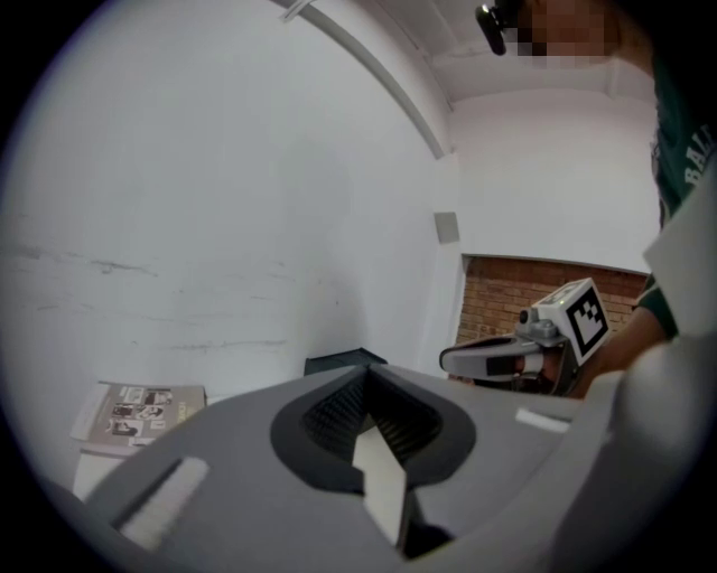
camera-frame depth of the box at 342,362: 51 cm
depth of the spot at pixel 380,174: 62 cm
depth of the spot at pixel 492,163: 90 cm
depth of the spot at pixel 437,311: 108 cm
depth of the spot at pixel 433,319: 109 cm
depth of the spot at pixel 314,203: 44 cm
